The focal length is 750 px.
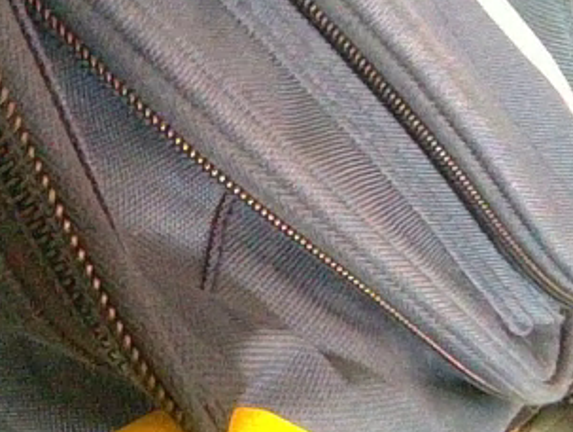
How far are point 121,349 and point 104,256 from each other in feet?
0.04

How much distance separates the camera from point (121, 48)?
9.3 centimetres

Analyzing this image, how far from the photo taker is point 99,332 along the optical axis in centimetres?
8.6

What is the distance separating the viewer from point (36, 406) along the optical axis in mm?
94

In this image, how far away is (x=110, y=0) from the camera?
9.1cm

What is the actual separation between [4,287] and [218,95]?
38 millimetres

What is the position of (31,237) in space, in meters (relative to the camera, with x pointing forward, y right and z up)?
(0.083, -0.029, -0.002)

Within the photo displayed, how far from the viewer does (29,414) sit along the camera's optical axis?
9.4 cm

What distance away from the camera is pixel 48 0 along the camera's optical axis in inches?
3.48

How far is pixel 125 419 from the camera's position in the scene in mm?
93

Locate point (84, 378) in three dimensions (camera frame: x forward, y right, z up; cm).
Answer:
(9.3, -2.5, -2.0)

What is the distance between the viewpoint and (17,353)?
3.62 inches

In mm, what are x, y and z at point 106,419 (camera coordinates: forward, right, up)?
(94, -23, -26)

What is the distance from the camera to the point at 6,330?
0.298 ft
